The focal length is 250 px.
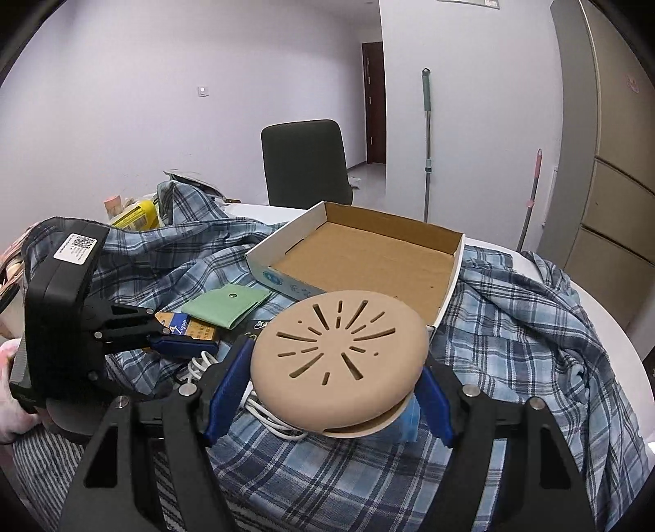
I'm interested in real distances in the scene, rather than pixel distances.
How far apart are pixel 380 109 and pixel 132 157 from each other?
3.555 metres

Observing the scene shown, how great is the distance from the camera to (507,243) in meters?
1.139

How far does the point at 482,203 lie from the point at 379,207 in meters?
1.430

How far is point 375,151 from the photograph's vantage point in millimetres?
3781

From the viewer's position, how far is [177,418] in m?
0.058

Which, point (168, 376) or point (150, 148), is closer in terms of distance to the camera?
point (168, 376)

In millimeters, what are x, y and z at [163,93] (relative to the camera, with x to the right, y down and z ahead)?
(-1087, -1197, 1082)

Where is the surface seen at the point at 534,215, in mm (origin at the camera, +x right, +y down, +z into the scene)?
(1102, -307, 964)

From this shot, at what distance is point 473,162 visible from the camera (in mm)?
1034

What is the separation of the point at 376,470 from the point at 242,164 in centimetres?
225.0

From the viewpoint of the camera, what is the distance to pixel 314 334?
11.6 cm

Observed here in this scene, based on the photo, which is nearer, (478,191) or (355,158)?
(478,191)

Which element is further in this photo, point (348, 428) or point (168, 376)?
point (168, 376)

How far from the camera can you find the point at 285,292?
11.97 inches

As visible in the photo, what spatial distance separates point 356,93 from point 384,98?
44.4 centimetres

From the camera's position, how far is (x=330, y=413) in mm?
78

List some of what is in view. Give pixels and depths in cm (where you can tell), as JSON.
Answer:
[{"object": "dark chair", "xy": [305, 163], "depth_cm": 103.3}, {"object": "round beige slotted disc", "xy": [339, 354], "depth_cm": 10.2}, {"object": "yellow packet", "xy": [135, 215], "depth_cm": 32.0}, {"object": "open cardboard box", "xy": [446, 282]}, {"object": "plaid shirt", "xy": [532, 327], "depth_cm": 21.1}]

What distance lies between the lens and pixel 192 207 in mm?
368
